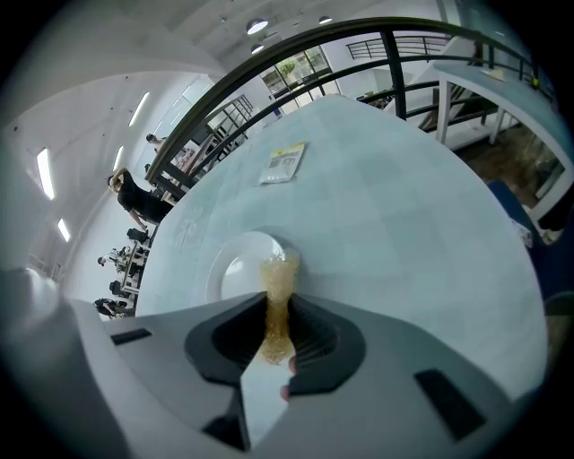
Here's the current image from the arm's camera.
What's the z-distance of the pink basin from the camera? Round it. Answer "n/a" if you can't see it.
n/a
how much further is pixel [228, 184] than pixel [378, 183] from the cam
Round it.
23 cm
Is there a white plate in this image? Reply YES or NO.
YES
